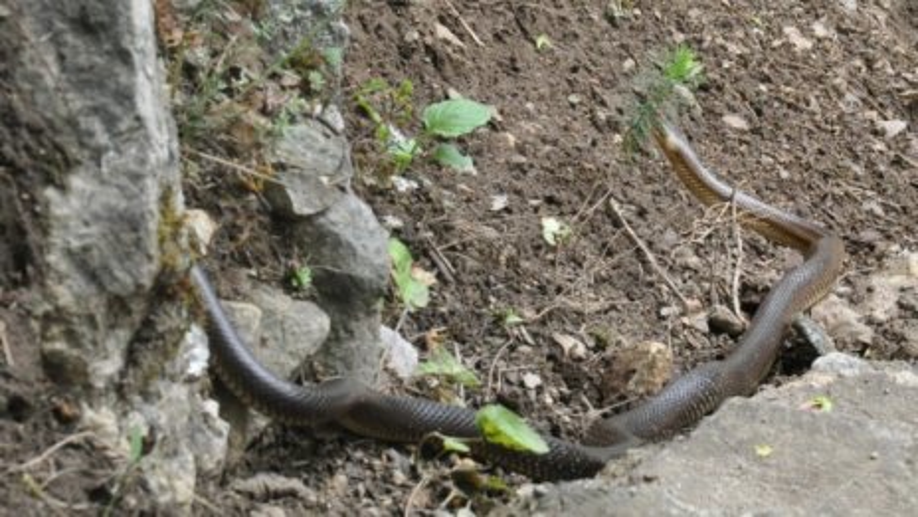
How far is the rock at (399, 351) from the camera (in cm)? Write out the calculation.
Endpoints: (379, 331), (418, 365)
True size ≈ 16.5 cm
Apparent size = √((418 - 379)² + (365 - 331)²) = 52 px
Focal length ≈ 1430 px
Distance = focal length × true size / apparent size = 1430 × 16.5 / 52 = 453.8 cm
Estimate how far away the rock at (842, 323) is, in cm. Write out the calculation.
Endpoints: (826, 297), (870, 344)
True size ≈ 26.1 cm
Apparent size = √((870 - 826)² + (344 - 297)²) = 64 px
Distance = focal length × true size / apparent size = 1430 × 26.1 / 64 = 583.2 cm
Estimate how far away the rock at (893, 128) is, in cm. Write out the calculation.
Endpoints: (877, 128), (907, 125)
True size ≈ 16.0 cm
Apparent size = √((907 - 877)² + (128 - 125)²) = 30 px
Distance = focal length × true size / apparent size = 1430 × 16.0 / 30 = 762.7 cm
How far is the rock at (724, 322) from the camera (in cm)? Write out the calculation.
Endpoints: (709, 312), (745, 330)
True size ≈ 15.6 cm
Apparent size = √((745 - 709)² + (330 - 312)²) = 40 px
Distance = focal length × true size / apparent size = 1430 × 15.6 / 40 = 557.7 cm
